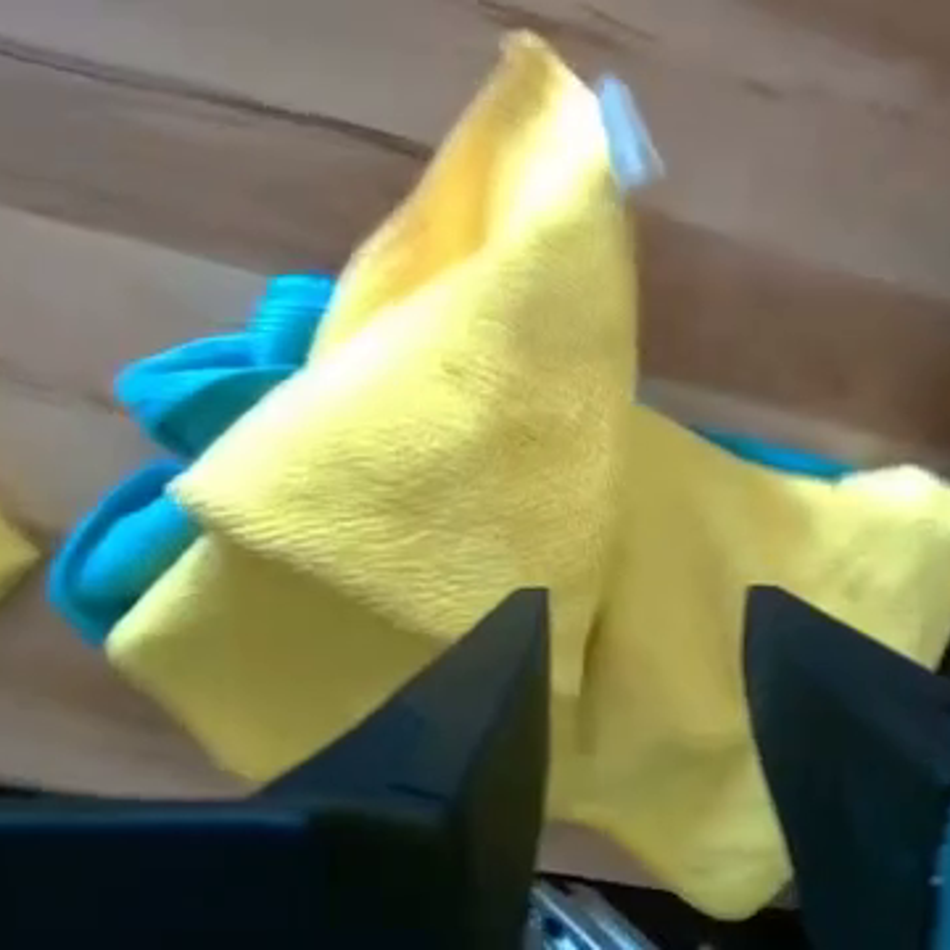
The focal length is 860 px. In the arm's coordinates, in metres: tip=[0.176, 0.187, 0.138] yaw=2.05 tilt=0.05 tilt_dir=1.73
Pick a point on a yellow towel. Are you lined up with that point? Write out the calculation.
Yellow towel: pixel (452, 473)
Going straight down, the gripper lands at: (608, 414)
Offset right in the picture ≈ -0.035 m
Offset up in the picture ≈ -0.010 m
Picture right, in the arm's axes = (cos(yaw), sin(yaw)) = (cos(2.05), sin(2.05)) = (-0.461, 0.887)
Picture up, in the arm's axes = (-sin(yaw), cos(yaw)) = (-0.887, -0.461)
Move = offset right * picture right + offset up * picture up = -0.035 * (-0.461, 0.887) + (-0.010) * (-0.887, -0.461) = (0.025, -0.026) m
Target = tip + move = (0.176, 0.187) + (0.025, -0.026) = (0.201, 0.161) m
Distance to move = sqrt(0.025^2 + (-0.026)^2) = 0.036 m
Lined up (within 0.02 m)? 0.036 >= 0.02, so no
